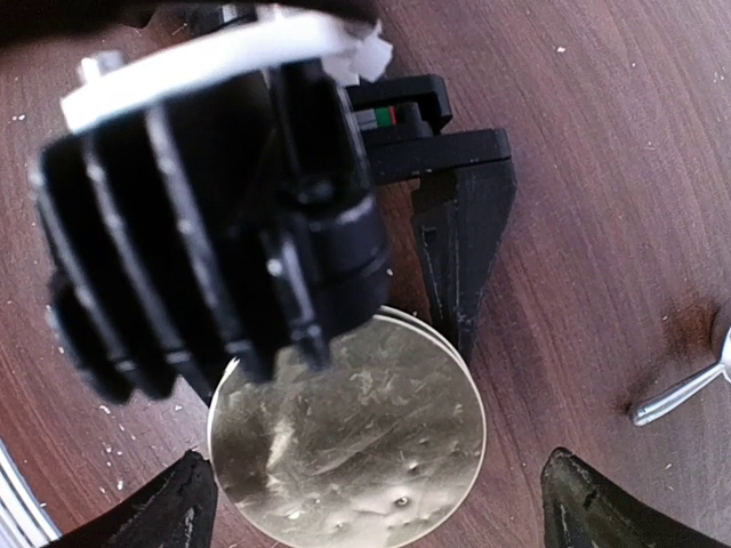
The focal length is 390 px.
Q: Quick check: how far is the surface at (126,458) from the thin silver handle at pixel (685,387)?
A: 313 mm
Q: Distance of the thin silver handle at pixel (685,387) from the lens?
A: 162 mm
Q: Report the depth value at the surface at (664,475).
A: 183 mm
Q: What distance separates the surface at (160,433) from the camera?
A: 167 mm
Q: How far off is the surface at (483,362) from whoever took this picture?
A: 171 mm
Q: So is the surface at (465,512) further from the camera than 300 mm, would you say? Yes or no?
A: no
